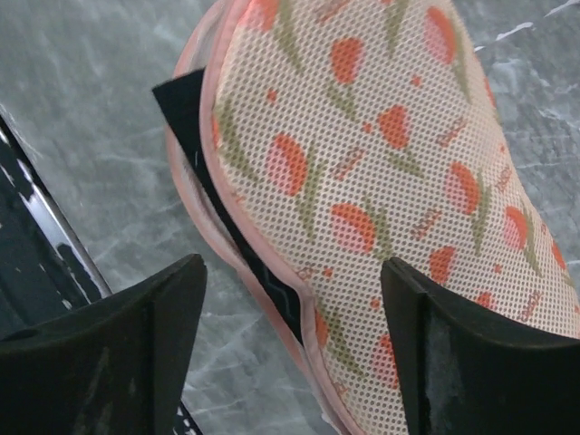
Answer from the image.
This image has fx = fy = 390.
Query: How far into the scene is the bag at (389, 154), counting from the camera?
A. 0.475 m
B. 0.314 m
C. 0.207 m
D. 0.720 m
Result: C
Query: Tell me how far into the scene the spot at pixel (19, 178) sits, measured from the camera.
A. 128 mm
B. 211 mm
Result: B
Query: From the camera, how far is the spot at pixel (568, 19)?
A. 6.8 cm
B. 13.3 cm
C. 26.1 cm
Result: C
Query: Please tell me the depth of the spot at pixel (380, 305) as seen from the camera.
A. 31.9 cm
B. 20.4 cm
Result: B
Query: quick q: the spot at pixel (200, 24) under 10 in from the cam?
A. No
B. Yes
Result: B
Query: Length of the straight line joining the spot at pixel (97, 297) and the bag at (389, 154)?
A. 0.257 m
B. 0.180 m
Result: B
